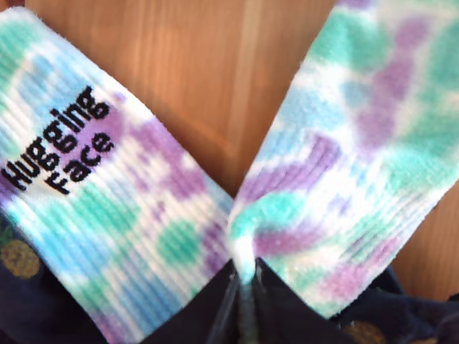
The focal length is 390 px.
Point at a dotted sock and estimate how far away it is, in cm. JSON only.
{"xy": [124, 216], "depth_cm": 16.8}
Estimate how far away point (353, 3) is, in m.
0.149
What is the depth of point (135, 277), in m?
0.168
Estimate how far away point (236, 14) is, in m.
0.163
